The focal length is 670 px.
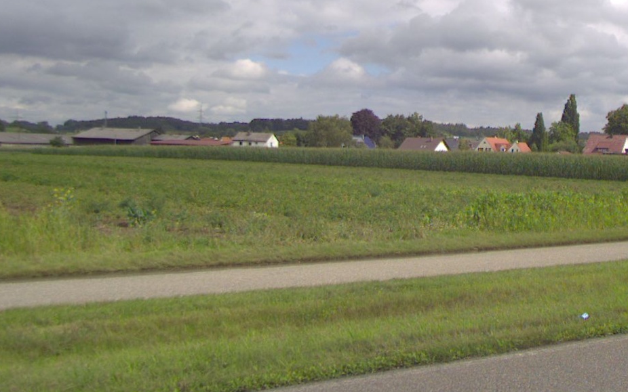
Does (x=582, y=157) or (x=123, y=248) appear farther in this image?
(x=582, y=157)

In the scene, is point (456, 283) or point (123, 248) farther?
point (123, 248)

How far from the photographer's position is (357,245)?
1231 centimetres

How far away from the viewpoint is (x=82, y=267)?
10604 millimetres

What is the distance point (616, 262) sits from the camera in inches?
404

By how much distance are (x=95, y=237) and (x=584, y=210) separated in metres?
11.7

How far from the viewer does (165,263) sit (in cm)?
1097

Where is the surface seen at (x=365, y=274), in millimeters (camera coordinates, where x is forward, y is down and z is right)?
(9526, 1066, 757)

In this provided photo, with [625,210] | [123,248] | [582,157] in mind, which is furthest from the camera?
[582,157]

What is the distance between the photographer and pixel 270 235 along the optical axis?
12743mm

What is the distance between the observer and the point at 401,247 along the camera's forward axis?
12.5 metres

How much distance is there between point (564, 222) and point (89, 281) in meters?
11.3

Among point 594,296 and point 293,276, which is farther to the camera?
point 293,276

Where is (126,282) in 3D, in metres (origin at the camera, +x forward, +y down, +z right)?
(9.34, 1.08, -2.39)

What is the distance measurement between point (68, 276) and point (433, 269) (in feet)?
16.6

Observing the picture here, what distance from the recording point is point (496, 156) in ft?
230

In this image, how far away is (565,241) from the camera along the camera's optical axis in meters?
13.6

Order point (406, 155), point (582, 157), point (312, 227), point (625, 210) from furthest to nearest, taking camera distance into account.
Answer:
point (406, 155)
point (582, 157)
point (625, 210)
point (312, 227)

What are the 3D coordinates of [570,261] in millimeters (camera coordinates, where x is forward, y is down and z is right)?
(10225, 1023, 4083)

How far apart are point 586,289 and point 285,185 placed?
25341 millimetres

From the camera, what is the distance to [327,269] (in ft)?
33.2

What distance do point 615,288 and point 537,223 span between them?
7.56m

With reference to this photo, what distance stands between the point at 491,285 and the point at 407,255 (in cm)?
303
